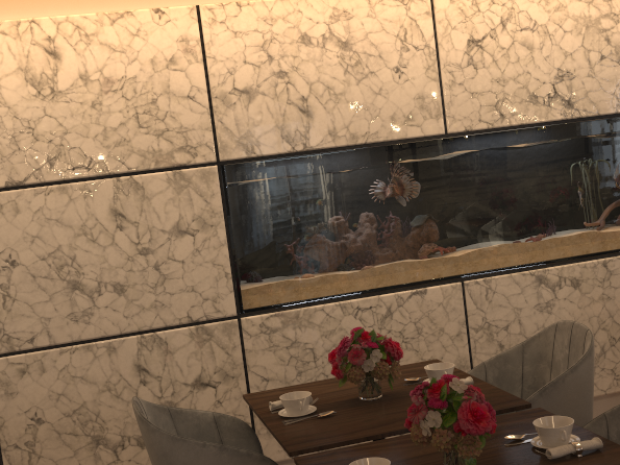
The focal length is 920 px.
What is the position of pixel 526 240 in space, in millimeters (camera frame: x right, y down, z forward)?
(1207, 44, 5126)

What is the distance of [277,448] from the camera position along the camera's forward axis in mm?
4807

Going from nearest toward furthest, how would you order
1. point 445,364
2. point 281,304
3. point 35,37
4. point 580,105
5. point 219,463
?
point 219,463, point 445,364, point 35,37, point 281,304, point 580,105

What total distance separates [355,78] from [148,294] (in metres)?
1.54

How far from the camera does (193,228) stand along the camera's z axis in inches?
183

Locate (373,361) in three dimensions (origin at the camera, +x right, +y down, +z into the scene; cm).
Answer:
(24, 49, 353)

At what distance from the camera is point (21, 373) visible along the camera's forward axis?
447 centimetres

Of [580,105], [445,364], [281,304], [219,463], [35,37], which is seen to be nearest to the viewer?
[219,463]

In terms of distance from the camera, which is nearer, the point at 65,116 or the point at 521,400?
the point at 521,400

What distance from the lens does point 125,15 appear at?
4521 mm

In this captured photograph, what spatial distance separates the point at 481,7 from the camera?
16.3 feet

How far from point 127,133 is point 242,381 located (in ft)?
4.52

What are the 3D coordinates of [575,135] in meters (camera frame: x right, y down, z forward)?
(1.49, -0.55, 5.17)

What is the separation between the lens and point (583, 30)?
5.13 metres

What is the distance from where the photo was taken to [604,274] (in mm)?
5236

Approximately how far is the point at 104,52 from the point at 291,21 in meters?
0.95

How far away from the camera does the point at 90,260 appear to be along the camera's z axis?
4532mm

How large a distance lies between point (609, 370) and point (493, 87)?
1.76 metres

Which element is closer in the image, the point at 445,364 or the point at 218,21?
the point at 445,364

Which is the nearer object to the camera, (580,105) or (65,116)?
(65,116)

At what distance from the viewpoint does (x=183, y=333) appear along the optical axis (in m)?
4.66

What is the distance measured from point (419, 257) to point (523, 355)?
107 centimetres

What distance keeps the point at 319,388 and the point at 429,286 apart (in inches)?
52.0
